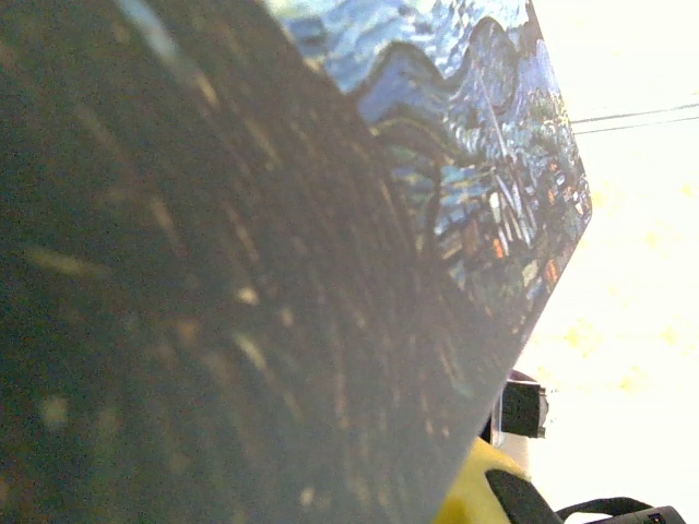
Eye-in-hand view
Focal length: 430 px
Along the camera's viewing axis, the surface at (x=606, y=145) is 683 mm out.
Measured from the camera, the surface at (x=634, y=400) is 590 mm away.
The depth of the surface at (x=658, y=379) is 589 mm.
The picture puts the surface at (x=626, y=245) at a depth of 642 mm.
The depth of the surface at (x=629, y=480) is 569 mm.
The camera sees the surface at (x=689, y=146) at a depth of 649 mm.
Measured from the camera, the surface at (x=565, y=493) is 584 mm away.
